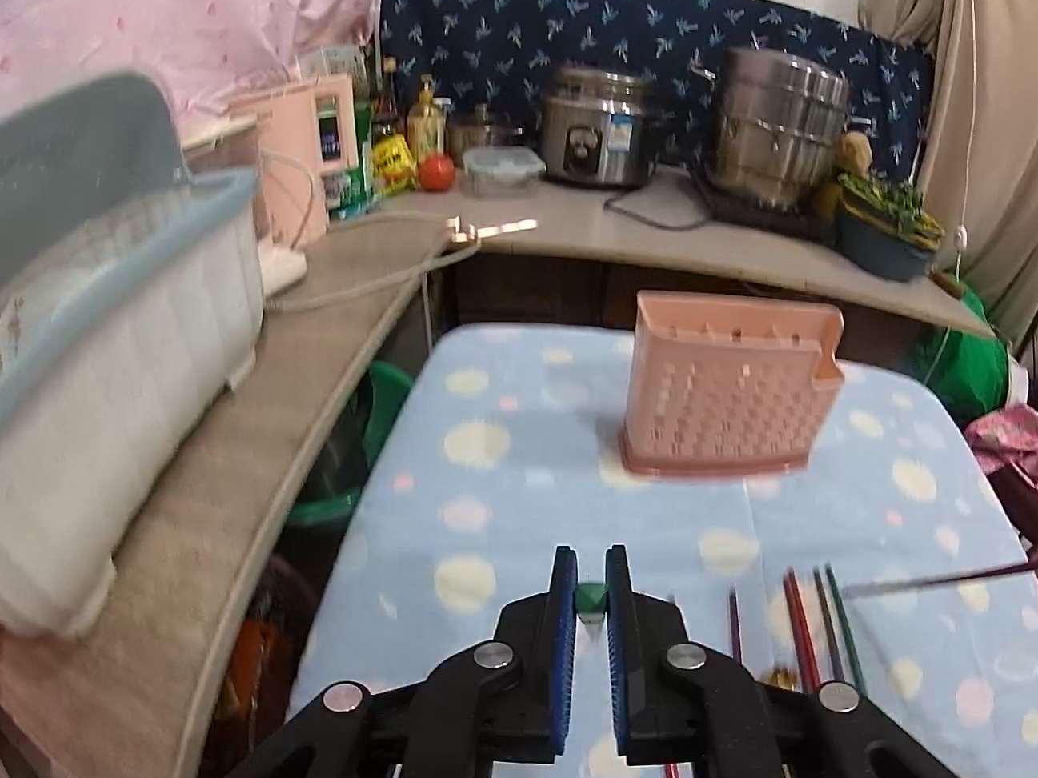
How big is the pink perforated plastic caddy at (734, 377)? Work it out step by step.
Real span: about 15.4 cm
Endpoints: (726, 475), (741, 298)
Apparent span = sqrt((741 - 726)^2 + (475 - 298)^2) = 178 px
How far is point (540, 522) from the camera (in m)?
0.381
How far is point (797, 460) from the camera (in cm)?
44.4
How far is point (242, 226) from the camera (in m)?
0.293
